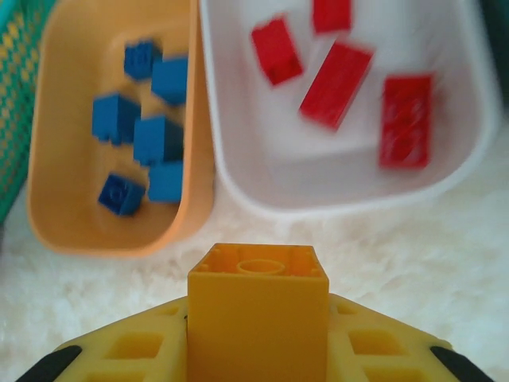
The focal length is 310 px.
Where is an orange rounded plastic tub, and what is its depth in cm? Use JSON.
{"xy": [87, 33], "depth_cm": 31.2}
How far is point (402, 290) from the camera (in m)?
0.23
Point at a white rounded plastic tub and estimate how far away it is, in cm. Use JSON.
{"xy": [285, 166], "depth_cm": 26.2}
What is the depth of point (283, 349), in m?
0.06
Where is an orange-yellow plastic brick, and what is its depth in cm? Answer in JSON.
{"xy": [258, 298], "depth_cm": 6.3}
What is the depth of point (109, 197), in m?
0.29
